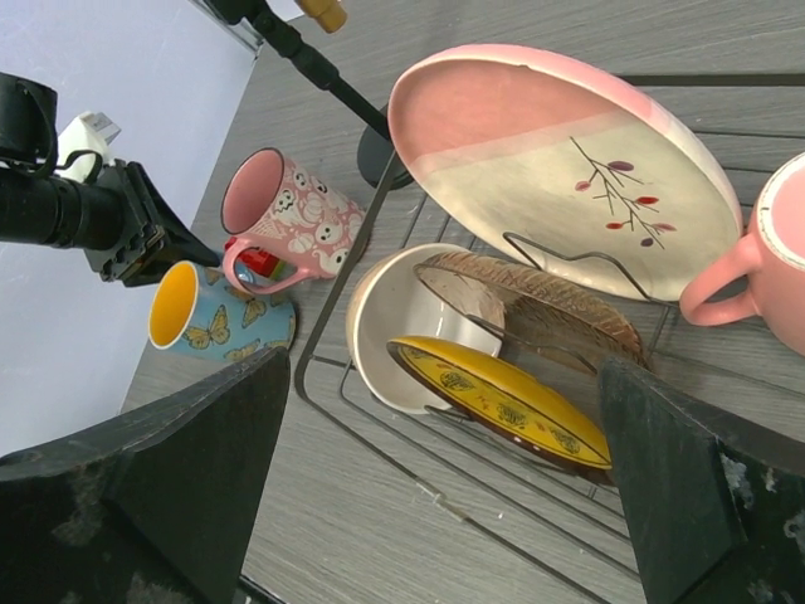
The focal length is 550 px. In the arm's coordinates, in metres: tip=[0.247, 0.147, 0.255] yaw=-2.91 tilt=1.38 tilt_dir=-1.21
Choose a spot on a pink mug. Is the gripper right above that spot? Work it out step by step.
Pink mug: pixel (288, 217)
Going straight down, the gripper lands at: (668, 476)
Gap right in the image ≈ -0.257 m
Gap up in the image ≈ 0.228 m
Image right, in the arm's axes = (cos(yaw), sin(yaw)) = (cos(-2.91), sin(-2.91)) = (-0.973, -0.230)
Image up, in the arm's axes = (-sin(yaw), cos(yaw)) = (0.230, -0.973)
Move = gap right * image right + gap up * image up = -0.257 * (-0.973, -0.230) + 0.228 * (0.230, -0.973) = (0.303, -0.163) m
New position = tip + move = (0.247, 0.147) + (0.303, -0.163) = (0.550, -0.016) m
Length of the move = sqrt(0.303^2 + (-0.163)^2) = 0.344 m
Lined up (within 0.02 m)? 0.344 >= 0.02, so no
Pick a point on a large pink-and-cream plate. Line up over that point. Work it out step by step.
Large pink-and-cream plate: pixel (547, 154)
Going straight down, the gripper lands at: (668, 476)
Gap right in the image ≈ 0.002 m
Gap up in the image ≈ 0.141 m
Image right, in the arm's axes = (cos(yaw), sin(yaw)) = (cos(-2.91), sin(-2.91)) = (-0.973, -0.230)
Image up, in the arm's axes = (-sin(yaw), cos(yaw)) = (0.230, -0.973)
Move = gap right * image right + gap up * image up = 0.002 * (-0.973, -0.230) + 0.141 * (0.230, -0.973) = (0.030, -0.138) m
New position = tip + move = (0.247, 0.147) + (0.030, -0.138) = (0.277, 0.009) m
Length of the move = sqrt(0.030^2 + (-0.138)^2) = 0.141 m
Lined up to begin with (within 0.02 m)? 0.141 >= 0.02, so no
